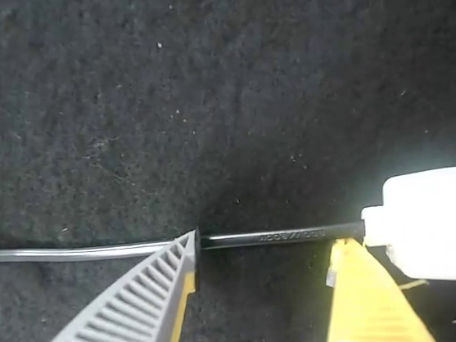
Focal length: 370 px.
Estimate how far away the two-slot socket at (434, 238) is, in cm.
10.1
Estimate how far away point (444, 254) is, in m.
0.10
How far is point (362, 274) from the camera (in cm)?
10.0
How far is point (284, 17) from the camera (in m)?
0.11
